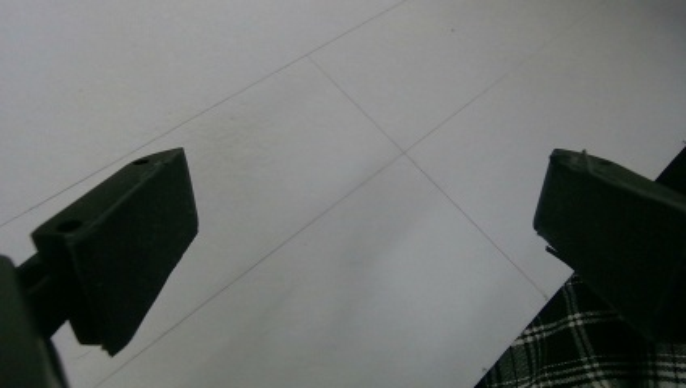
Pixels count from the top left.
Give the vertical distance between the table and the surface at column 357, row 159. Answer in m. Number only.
0.00
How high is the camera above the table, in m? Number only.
0.17
